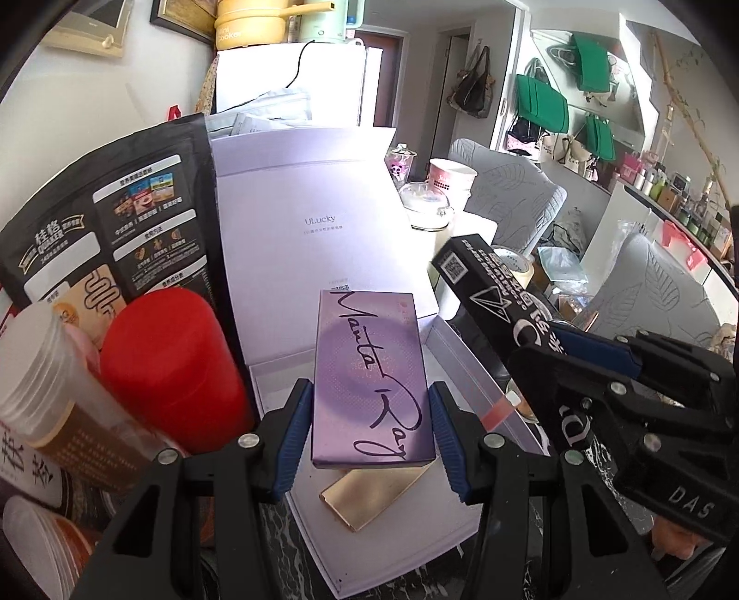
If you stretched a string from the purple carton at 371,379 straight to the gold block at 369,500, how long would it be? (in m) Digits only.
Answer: 0.141
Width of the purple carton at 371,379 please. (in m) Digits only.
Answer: 0.048
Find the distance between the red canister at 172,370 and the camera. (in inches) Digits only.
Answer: 5.6
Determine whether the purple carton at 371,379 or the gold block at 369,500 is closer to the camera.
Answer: purple carton
